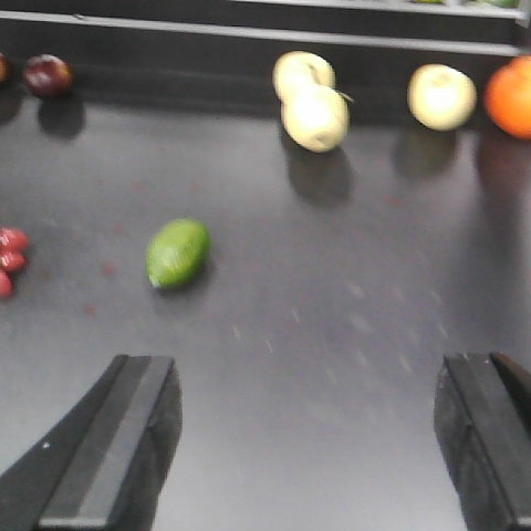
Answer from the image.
I'd like to know the width of the green fruit.
=> 5.8 cm
From end to end, how long is the green fruit?
=> 8.2 cm
Find the depth of the green fruit.
=> 54.9 cm
